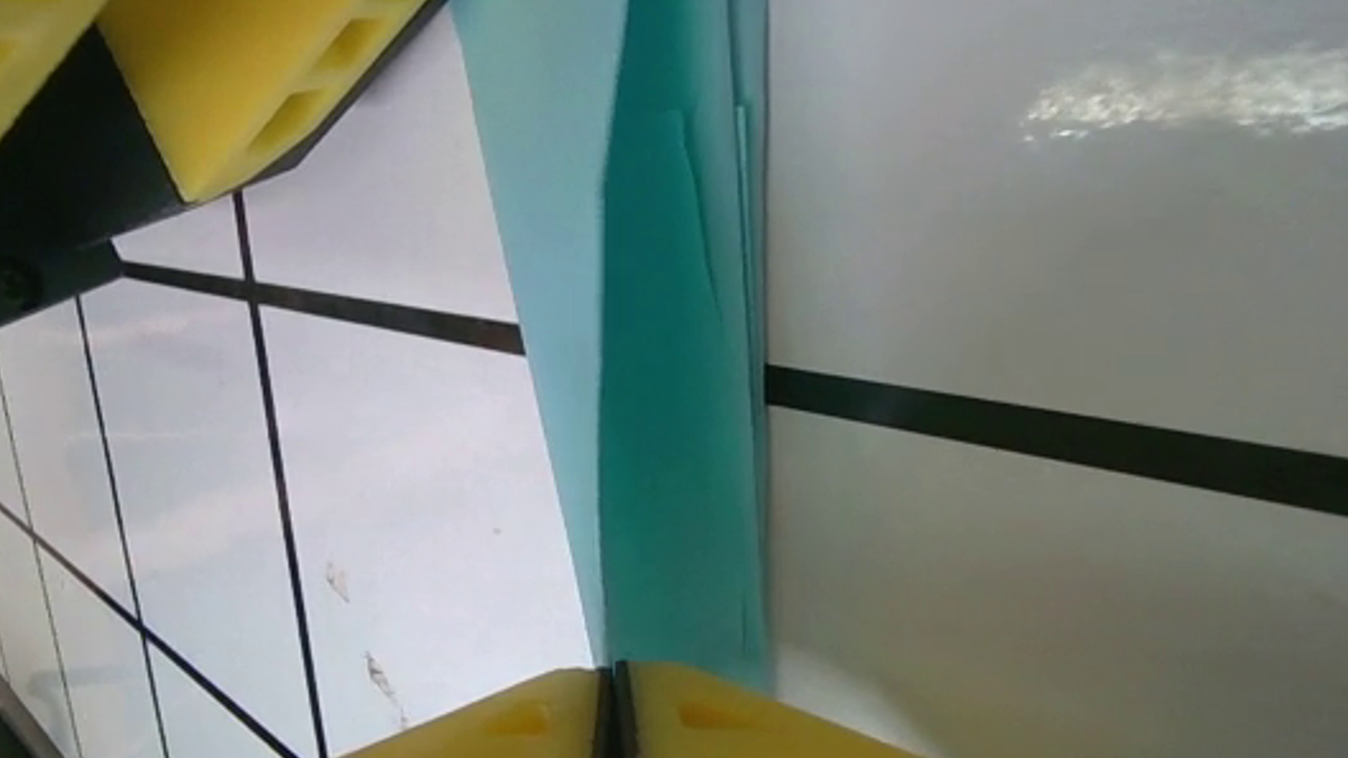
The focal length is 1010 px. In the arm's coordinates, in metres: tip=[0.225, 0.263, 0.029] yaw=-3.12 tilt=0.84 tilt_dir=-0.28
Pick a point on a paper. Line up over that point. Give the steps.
Paper: pixel (672, 361)
Where the gripper would land: (737, 647)
Error right in the image ≈ -0.007 m
Error up in the image ≈ 0.029 m
Image right, in the arm's axes = (cos(yaw), sin(yaw)) = (cos(-3.12), sin(-3.12)) = (-1.000, -0.022)
Image up, in the arm's axes = (-sin(yaw), cos(yaw)) = (0.022, -1.000)
Move = error right · image right + error up · image up = -0.007 · (-1.000, -0.022) + 0.029 · (0.022, -1.000) = (0.008, -0.029) m
Goal = tip + move = (0.225, 0.263) + (0.008, -0.029) = (0.233, 0.234) m
Length of the move = √(0.008² + (-0.029)²) = 0.030 m
Lined up already (within 0.02 m)? 0.030 ≥ 0.02, so no
